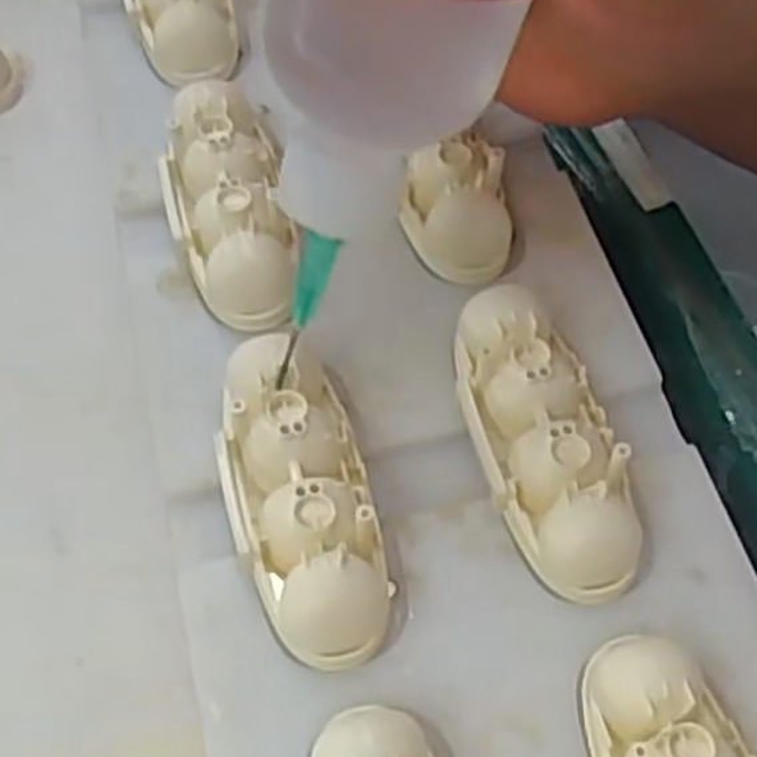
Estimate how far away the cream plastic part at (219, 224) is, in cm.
22.2
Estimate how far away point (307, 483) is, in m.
0.179
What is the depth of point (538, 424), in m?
0.186
